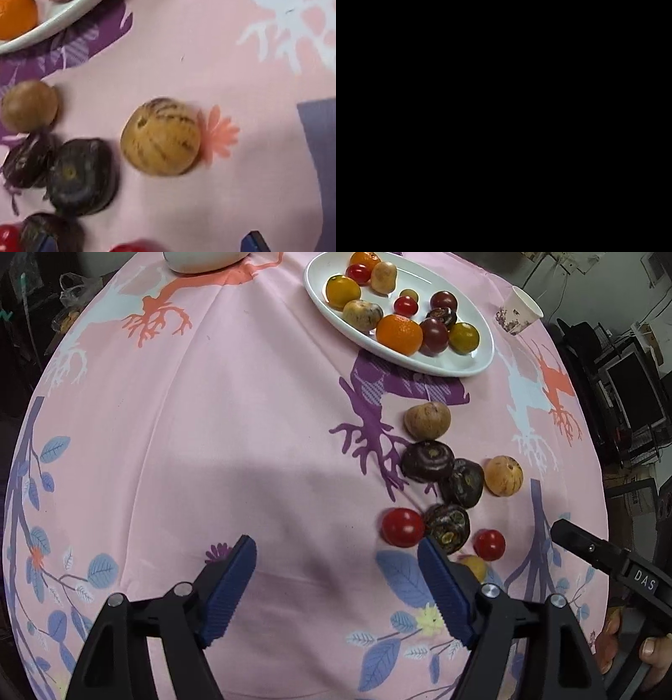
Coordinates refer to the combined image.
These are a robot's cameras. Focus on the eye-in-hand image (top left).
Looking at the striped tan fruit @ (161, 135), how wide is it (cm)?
4cm
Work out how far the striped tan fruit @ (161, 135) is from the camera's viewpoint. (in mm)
171mm
